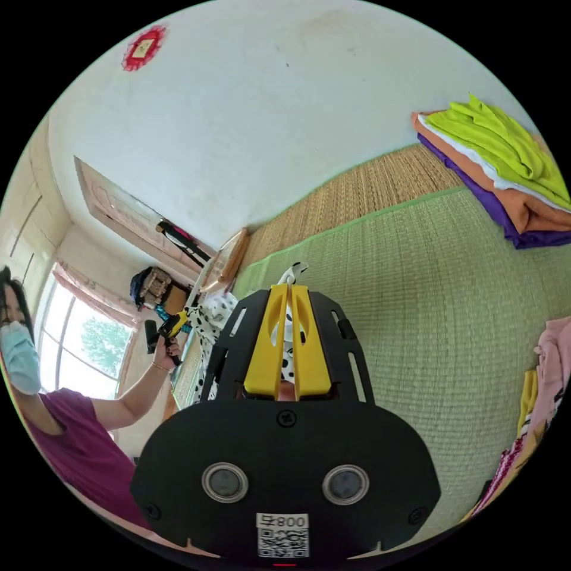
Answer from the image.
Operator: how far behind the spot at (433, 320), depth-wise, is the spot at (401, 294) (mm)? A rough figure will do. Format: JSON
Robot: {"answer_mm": 47}
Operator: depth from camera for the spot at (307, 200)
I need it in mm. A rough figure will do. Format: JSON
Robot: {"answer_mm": 541}
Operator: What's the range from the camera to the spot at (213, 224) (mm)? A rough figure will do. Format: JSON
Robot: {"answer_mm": 862}
